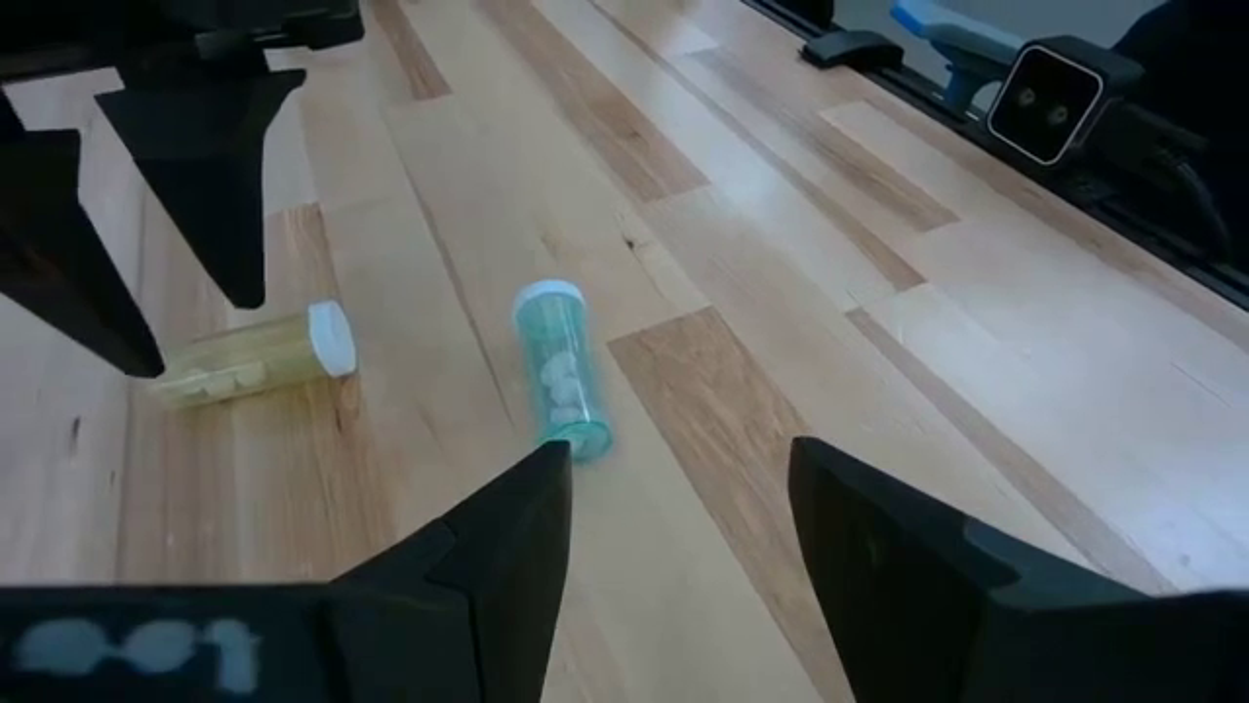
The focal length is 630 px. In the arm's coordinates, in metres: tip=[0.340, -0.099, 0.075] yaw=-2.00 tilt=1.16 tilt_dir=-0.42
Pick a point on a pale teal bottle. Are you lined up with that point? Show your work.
Pale teal bottle: pixel (549, 309)
Where the gripper would land if lowered vertically: (677, 651)
Offset right in the picture ≈ -0.039 m
Offset up in the picture ≈ 0.105 m
Picture right, in the arm's axes = (cos(yaw), sin(yaw)) = (cos(-2.00), sin(-2.00)) = (-0.416, -0.909)
Picture up, in the arm's axes = (-sin(yaw), cos(yaw)) = (0.909, -0.416)
Move = offset right * picture right + offset up * picture up = -0.039 * (-0.416, -0.909) + 0.105 * (0.909, -0.416) = (0.112, -0.008) m
Goal = tip + move = (0.340, -0.099) + (0.112, -0.008) = (0.452, -0.107) m
Length of the move = sqrt(0.112^2 + (-0.008)^2) = 0.112 m
Lined up (within 0.02 m)? 0.112 >= 0.02, so no
